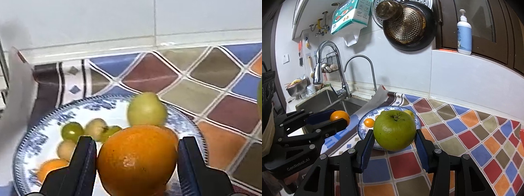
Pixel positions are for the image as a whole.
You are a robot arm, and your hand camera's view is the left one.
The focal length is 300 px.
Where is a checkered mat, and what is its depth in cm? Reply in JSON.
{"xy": [237, 156], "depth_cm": 32.4}
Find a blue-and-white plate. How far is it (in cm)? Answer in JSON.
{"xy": [27, 147], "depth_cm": 33.5}
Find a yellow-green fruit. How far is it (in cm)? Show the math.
Position in the image: (147, 109)
Opposite edges: (126, 109), (166, 109)
Apparent size = 166 - 126 = 40 px
True size ≈ 4.7 cm
Distance = focal length · true size / apparent size = 300 · 4.7 / 40 = 35.2 cm
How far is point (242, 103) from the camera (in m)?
0.412
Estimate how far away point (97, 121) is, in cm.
35.2
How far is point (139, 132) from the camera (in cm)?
11.9
